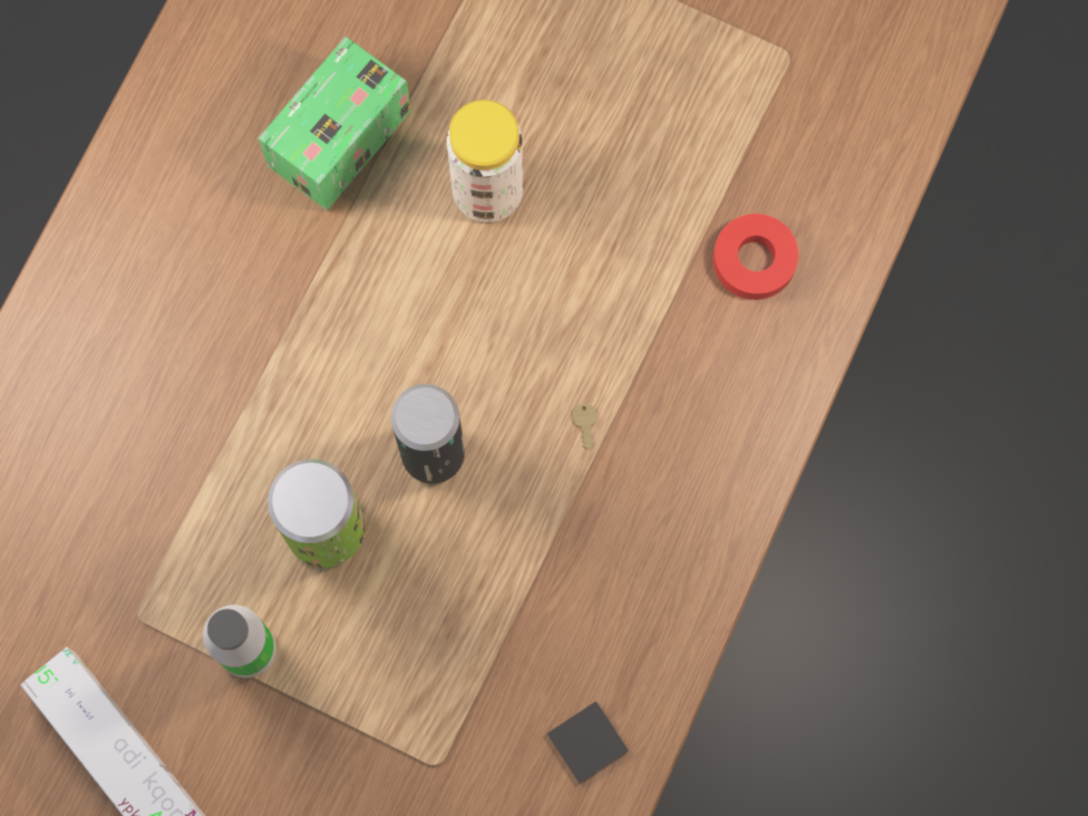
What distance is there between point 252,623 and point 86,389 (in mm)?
281

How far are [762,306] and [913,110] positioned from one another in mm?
222

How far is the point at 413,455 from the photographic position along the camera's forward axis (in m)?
1.69

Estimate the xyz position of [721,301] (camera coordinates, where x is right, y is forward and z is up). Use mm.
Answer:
(150, 1835, 90)

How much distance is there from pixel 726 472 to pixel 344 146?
16.37 inches

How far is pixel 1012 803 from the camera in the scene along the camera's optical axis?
2429mm

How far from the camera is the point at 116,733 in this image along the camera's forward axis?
5.619 ft

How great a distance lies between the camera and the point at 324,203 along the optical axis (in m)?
1.83

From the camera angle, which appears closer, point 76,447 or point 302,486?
point 302,486

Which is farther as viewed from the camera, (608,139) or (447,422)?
(608,139)

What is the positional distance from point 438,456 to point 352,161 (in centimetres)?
28.7

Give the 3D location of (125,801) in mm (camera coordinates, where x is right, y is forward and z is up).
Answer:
(-328, 1700, -308)

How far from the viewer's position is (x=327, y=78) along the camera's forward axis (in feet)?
5.92

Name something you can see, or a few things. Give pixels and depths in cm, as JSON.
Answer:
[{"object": "can", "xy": [428, 433], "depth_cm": 166.7}, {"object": "box", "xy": [335, 123], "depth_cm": 179.6}]

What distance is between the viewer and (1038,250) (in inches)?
101.74

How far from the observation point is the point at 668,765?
1743mm

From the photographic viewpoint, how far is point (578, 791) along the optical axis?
1.74m

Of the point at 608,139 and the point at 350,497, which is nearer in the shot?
the point at 350,497
